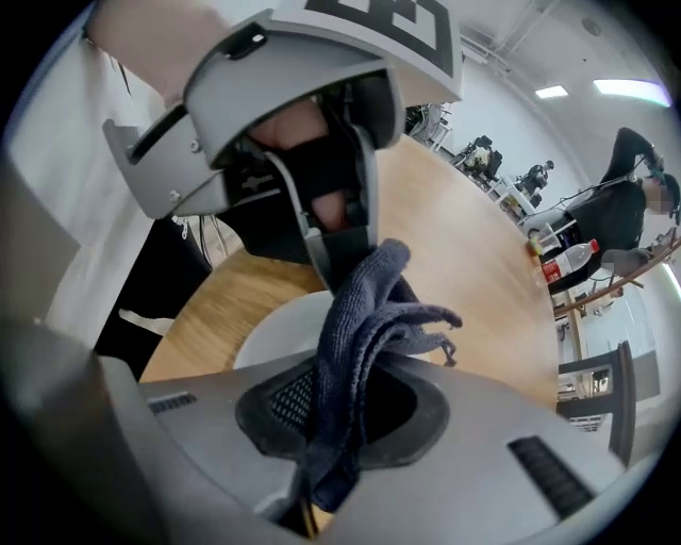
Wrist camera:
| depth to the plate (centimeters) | 10.7 |
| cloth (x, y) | <362, 319> |
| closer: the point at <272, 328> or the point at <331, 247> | point at <331, 247> |
